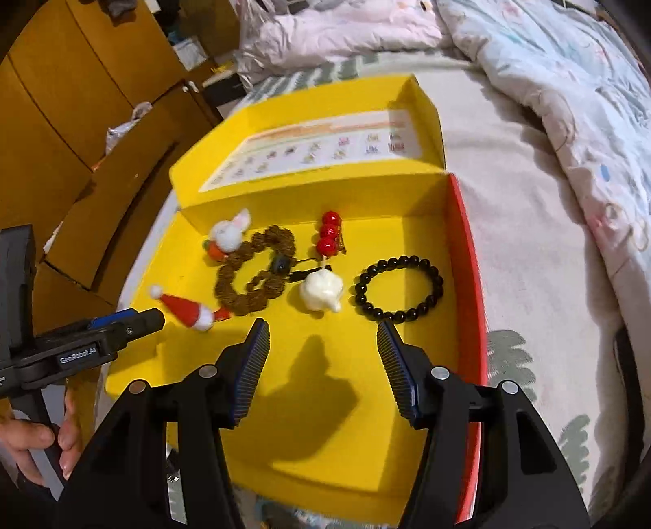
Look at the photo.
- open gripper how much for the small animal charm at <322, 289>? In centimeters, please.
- I'd say 3.4 cm.
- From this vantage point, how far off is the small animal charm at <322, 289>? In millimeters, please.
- Estimated at 184 mm.
